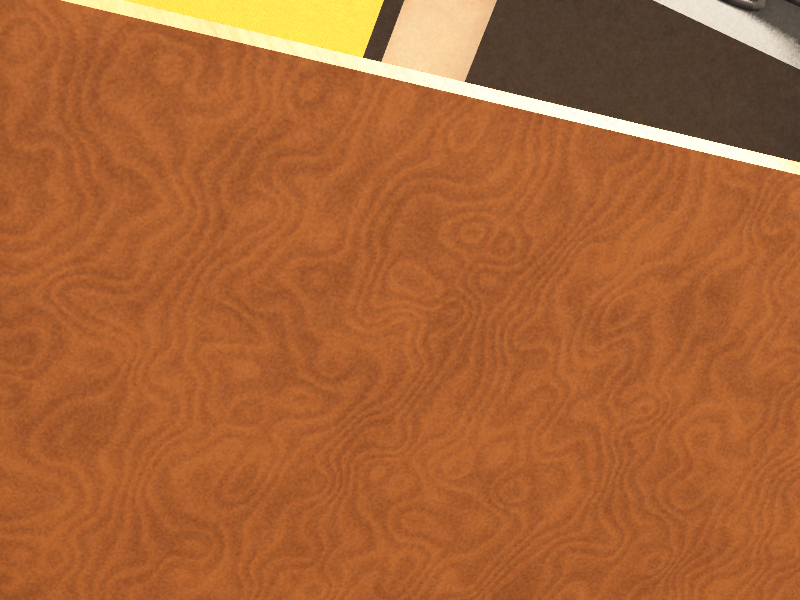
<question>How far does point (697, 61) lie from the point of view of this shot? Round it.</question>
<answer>approximately 1.04 m</answer>
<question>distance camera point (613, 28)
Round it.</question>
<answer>approximately 1.05 m</answer>
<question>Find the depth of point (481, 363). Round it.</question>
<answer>approximately 0.97 m</answer>
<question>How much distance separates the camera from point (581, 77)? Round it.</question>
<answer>approximately 1.07 m</answer>
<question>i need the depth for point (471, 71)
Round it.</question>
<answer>approximately 1.09 m</answer>
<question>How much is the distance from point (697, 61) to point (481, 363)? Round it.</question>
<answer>approximately 0.22 m</answer>
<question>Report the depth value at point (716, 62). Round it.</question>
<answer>approximately 1.03 m</answer>
